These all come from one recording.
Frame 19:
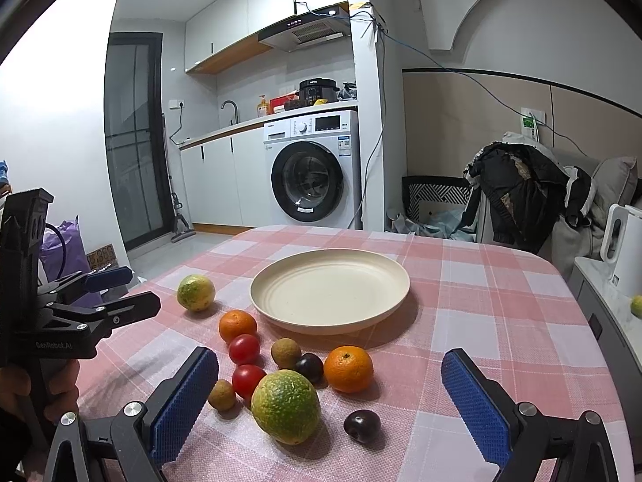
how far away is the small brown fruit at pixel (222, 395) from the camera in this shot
0.186 meters.
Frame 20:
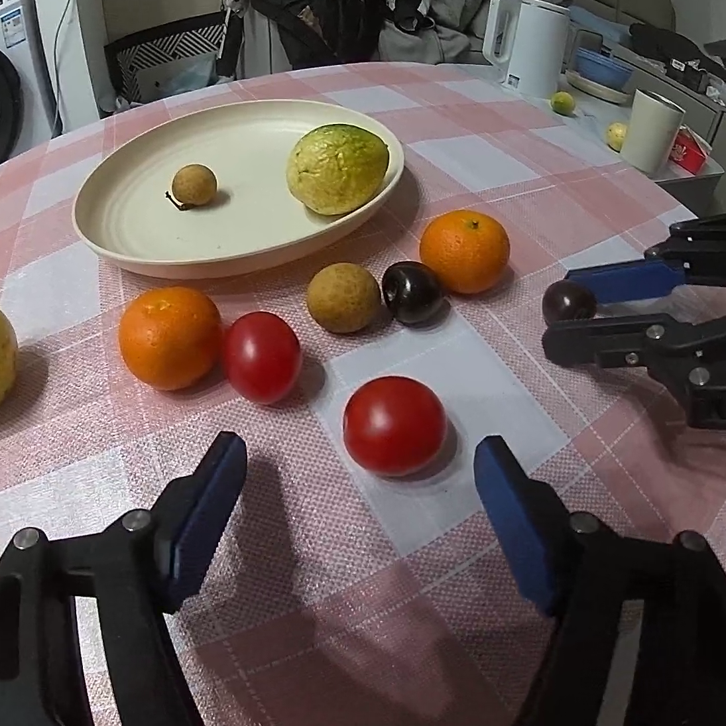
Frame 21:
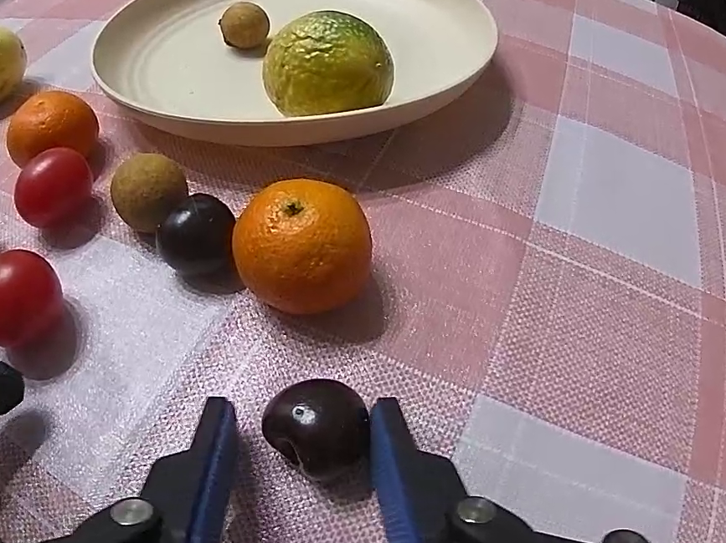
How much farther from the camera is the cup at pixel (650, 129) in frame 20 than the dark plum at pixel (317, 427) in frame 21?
0.350 meters.
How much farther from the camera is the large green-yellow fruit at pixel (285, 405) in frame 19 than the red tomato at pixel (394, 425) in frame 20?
0.045 meters.
